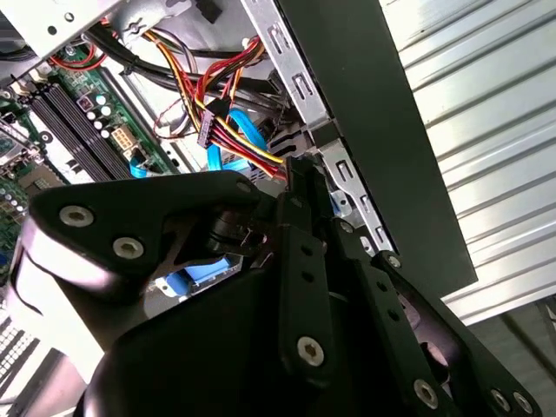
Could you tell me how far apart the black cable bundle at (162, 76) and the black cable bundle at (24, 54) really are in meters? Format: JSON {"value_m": 0.119}
